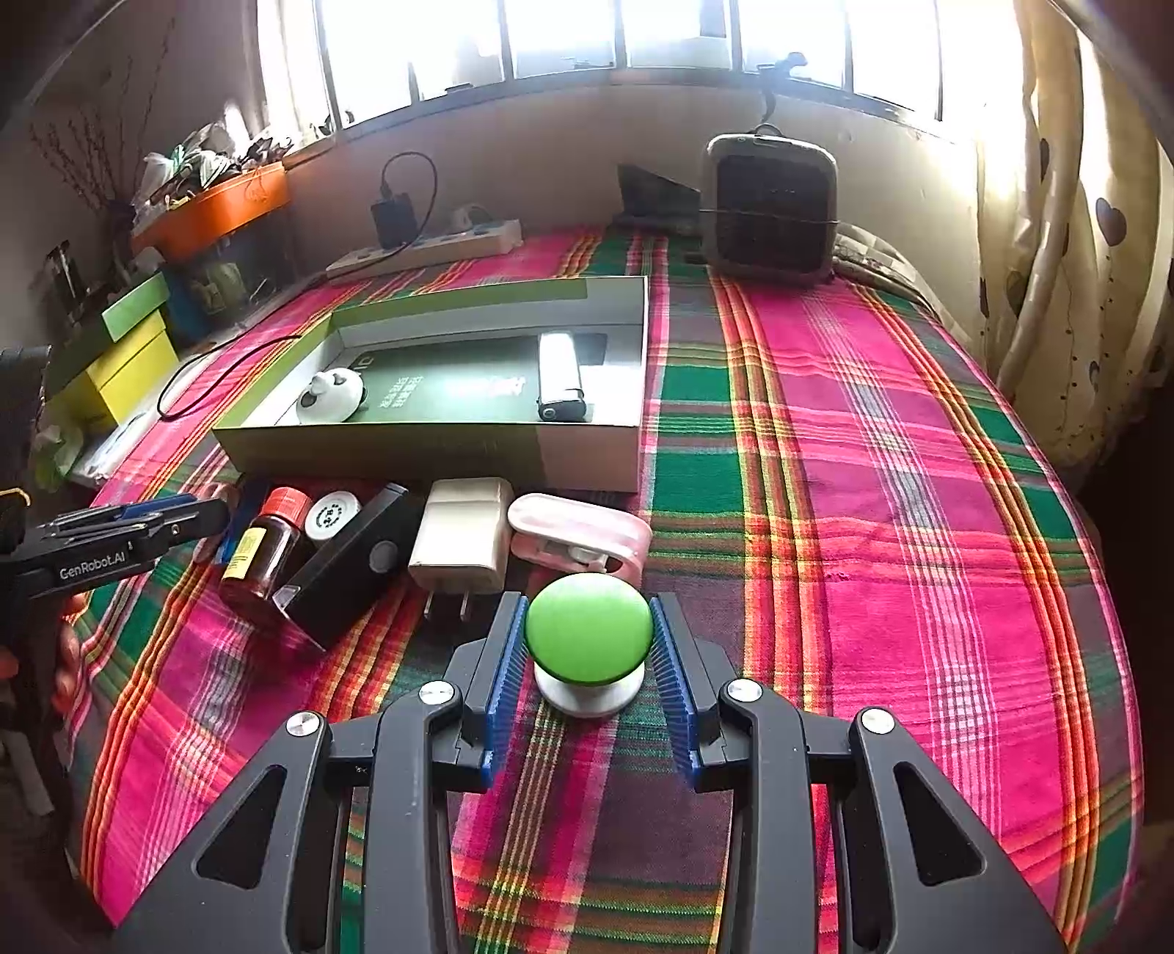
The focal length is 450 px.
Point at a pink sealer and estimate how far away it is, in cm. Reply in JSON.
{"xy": [580, 540], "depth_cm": 14.3}
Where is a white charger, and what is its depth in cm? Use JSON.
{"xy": [463, 544], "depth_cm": 14.9}
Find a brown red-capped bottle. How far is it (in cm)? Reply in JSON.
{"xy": [261, 555], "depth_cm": 14.0}
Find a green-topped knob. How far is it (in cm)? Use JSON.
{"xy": [589, 624], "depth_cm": 10.6}
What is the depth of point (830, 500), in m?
0.171
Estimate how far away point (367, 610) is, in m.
0.154
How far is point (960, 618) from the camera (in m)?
0.124
